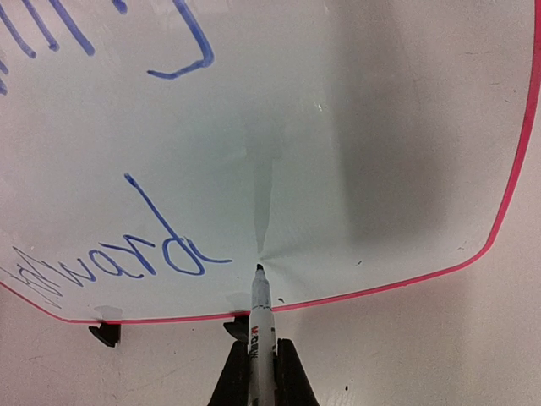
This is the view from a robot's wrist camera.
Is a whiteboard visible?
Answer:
Yes.
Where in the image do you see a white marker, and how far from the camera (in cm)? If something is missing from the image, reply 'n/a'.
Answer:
<260, 309>, 10.9 centimeters
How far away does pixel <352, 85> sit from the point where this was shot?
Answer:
I'd estimate 8.1 centimeters.
